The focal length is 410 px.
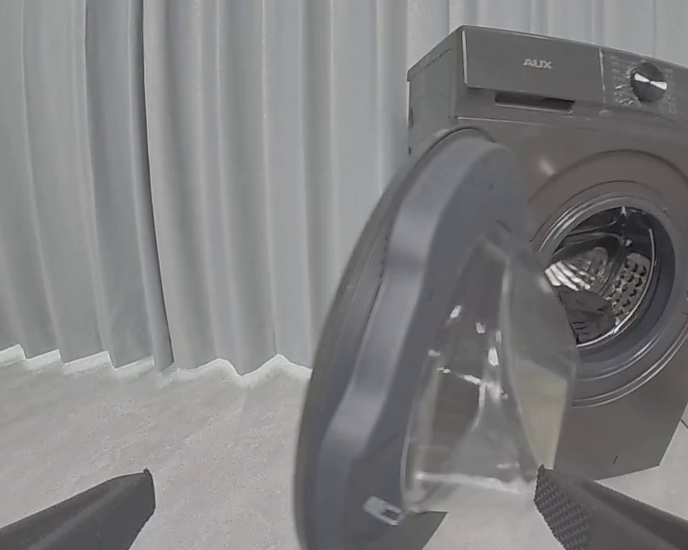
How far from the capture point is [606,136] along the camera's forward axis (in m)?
0.52

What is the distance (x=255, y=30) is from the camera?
36.47 inches

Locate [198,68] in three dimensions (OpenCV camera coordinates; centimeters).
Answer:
(-36.7, -52.4, 93.1)

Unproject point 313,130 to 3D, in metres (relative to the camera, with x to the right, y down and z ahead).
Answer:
(-0.077, -0.364, 0.992)

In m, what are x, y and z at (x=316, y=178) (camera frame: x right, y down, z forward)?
(-0.071, -0.250, 1.040)

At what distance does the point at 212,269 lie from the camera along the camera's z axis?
3.651 ft

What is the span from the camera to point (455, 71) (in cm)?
49.9

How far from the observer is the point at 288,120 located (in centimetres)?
98.0

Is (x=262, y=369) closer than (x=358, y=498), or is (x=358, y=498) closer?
(x=358, y=498)

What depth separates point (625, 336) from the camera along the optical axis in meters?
0.69

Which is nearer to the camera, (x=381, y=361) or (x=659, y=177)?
(x=381, y=361)

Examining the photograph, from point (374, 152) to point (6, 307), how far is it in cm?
126.4

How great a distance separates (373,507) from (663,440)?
86.6 cm

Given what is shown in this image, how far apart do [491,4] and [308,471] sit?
45.44 inches

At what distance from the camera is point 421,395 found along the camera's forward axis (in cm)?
26.5

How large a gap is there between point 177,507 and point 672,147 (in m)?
1.10

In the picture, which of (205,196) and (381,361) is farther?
(205,196)

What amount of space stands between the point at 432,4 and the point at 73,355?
145.6cm

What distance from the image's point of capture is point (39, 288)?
109.4 cm

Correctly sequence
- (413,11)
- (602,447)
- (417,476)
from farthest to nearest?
(413,11)
(602,447)
(417,476)

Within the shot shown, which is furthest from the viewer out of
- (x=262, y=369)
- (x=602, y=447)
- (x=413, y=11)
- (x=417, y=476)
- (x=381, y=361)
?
(x=262, y=369)

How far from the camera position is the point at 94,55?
34.01 inches

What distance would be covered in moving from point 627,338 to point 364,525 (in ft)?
2.25
